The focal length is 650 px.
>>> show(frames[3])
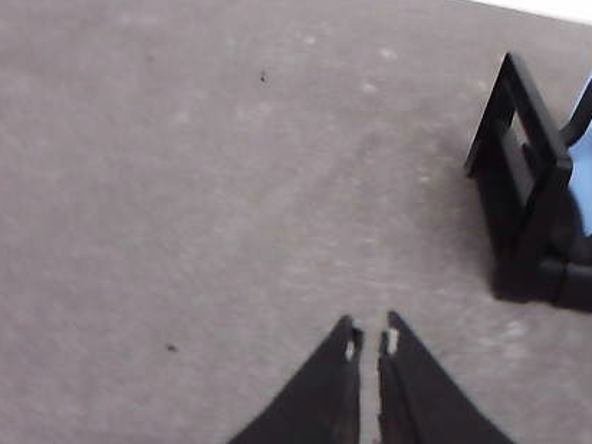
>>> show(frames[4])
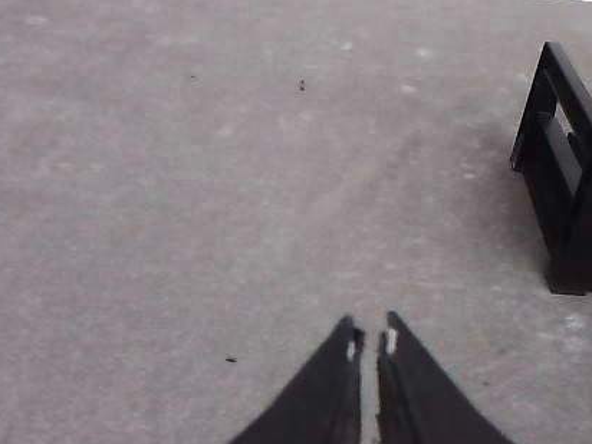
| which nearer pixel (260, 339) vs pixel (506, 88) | pixel (260, 339) |
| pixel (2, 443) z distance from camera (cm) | 23 |
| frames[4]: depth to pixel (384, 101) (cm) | 45 |
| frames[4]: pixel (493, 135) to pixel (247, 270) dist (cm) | 21 |
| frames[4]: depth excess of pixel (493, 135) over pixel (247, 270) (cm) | 12 |
